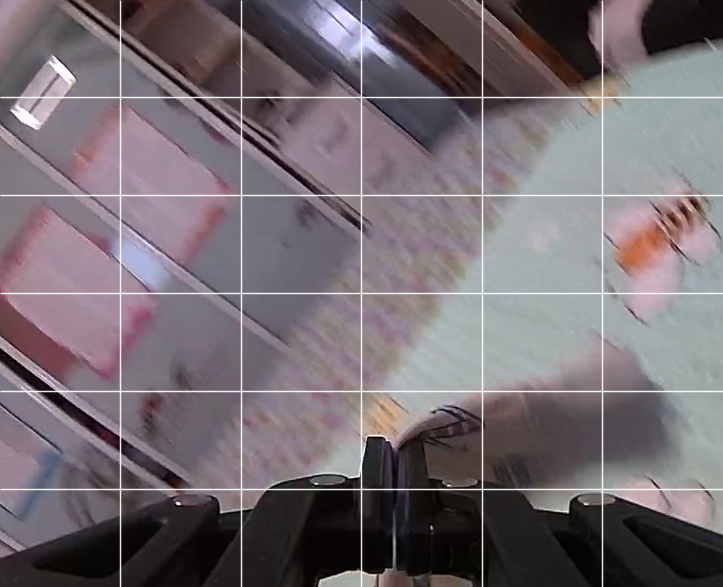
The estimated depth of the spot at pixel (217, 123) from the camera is 241 cm.
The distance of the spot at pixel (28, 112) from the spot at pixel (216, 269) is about 102 cm.
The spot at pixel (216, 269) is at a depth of 249 cm.
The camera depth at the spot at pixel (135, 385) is 246 cm.
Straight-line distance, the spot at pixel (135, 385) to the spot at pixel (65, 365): 31 cm.
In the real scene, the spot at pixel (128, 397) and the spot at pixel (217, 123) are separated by 117 cm, point to point.
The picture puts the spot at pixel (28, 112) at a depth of 217 cm.
